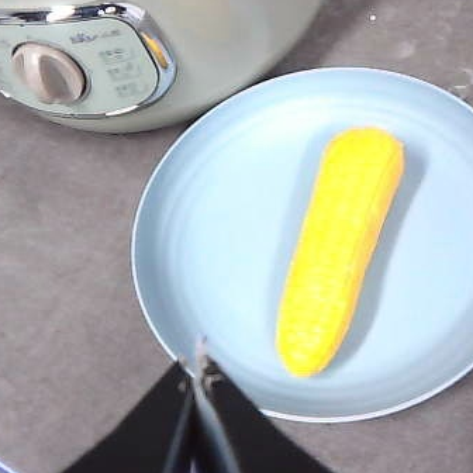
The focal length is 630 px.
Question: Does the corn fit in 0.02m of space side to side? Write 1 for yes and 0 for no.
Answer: 0

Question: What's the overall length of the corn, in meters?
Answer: 0.131m.

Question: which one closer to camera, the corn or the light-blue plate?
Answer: The corn.

